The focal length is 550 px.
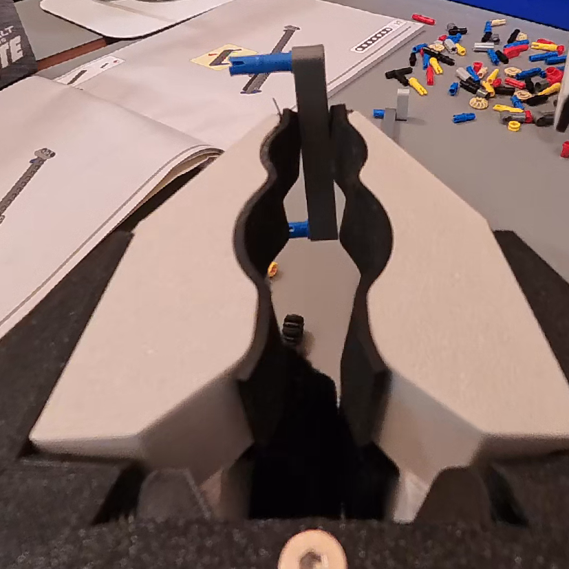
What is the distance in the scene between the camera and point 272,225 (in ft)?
0.34

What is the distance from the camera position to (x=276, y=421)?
0.727ft

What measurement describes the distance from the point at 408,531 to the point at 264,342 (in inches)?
1.21

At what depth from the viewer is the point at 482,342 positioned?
3.04 inches

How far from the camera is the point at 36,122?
0.37 meters

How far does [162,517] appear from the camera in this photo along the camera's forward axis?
6.3cm

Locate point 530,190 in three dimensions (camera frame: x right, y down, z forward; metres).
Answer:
(0.144, -0.056, 0.308)

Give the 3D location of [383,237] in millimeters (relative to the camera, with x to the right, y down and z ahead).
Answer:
(17, -9, 95)

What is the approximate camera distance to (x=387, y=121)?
1.170 feet

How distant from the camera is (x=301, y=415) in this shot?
0.23 m

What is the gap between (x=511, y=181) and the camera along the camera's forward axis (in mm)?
315

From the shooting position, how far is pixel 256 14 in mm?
501

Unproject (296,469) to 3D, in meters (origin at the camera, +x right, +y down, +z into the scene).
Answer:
(0.005, 0.062, 0.213)
